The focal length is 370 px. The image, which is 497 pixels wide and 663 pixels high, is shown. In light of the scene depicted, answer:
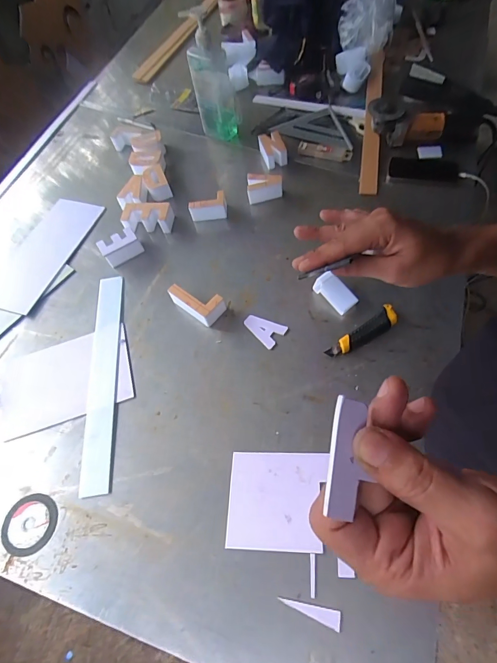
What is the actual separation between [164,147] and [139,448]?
2.717 ft

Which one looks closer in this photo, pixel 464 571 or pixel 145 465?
pixel 464 571

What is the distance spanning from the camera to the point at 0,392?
0.764 m

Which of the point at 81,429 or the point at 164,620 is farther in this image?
the point at 81,429

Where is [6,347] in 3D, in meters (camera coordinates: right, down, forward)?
(-0.509, 0.033, 0.805)

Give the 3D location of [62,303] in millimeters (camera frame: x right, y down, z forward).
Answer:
(-406, -61, 830)

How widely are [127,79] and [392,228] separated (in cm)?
126.5

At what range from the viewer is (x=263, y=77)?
1.124 m

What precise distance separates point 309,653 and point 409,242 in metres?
0.545

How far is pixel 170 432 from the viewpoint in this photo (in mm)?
663

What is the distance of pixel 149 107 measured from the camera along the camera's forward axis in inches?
46.28

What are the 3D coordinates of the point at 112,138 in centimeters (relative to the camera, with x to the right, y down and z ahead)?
(-38.7, -55.3, 107.5)

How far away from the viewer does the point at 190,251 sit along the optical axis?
87.1 cm

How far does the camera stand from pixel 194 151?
1.027 metres

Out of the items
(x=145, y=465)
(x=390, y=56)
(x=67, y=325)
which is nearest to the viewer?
(x=145, y=465)

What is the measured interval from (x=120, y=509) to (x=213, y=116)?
943 mm

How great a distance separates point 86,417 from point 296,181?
713 mm

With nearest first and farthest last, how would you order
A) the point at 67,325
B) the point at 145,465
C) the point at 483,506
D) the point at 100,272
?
the point at 483,506 → the point at 145,465 → the point at 67,325 → the point at 100,272

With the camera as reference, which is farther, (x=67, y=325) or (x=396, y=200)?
(x=396, y=200)

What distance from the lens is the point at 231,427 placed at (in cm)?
65.1

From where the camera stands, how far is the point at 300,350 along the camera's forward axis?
693mm

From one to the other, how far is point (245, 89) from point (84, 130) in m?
0.504

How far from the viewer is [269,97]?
3.547 feet
